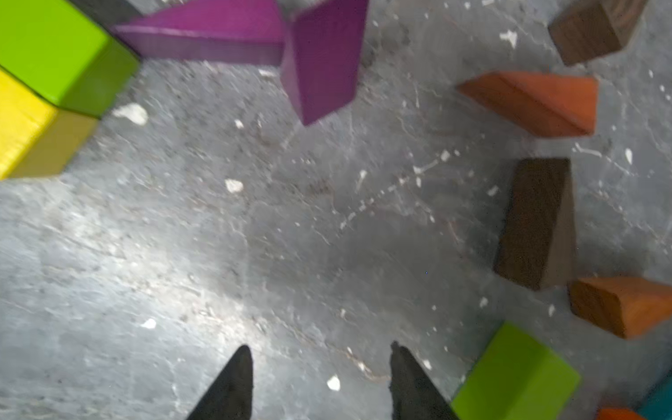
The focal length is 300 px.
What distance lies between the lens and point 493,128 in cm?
16.9

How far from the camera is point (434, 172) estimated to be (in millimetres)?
164

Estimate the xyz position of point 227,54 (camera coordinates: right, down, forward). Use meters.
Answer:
(-0.045, -0.060, 0.119)

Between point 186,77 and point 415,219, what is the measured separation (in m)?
0.130

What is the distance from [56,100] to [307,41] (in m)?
0.086

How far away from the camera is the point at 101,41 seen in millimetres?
95

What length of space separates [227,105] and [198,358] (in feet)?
0.373

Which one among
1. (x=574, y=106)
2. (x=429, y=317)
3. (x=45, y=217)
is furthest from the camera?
(x=429, y=317)

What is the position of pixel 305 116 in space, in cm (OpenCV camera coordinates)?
(-1.4, -4.0, 13.4)

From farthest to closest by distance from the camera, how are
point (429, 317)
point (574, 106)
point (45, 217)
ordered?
point (429, 317)
point (574, 106)
point (45, 217)

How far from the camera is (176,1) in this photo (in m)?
0.123

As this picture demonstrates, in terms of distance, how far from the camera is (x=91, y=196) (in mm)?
126

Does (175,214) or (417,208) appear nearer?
(175,214)

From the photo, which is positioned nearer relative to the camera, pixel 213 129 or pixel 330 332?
pixel 213 129

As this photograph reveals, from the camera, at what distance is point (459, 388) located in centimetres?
18.7

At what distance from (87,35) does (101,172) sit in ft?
0.176

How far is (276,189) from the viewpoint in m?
0.145

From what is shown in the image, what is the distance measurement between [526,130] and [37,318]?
10.15 inches

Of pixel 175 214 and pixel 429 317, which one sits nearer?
pixel 175 214

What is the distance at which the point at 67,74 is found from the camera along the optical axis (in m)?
0.094

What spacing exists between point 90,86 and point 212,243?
0.246 ft

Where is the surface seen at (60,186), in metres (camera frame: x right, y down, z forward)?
(-0.117, -0.009, 0.123)

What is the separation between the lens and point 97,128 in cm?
12.3
